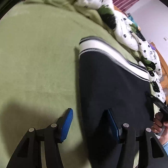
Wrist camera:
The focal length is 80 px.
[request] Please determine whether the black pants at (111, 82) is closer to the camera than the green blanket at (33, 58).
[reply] No
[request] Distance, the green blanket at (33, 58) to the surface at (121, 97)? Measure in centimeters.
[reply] 19 cm
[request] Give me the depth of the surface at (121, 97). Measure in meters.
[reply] 0.16 m
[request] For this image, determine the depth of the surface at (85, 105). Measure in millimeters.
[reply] 119 mm
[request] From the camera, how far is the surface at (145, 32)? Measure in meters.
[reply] 1.05 m
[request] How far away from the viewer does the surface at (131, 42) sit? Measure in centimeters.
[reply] 48 cm
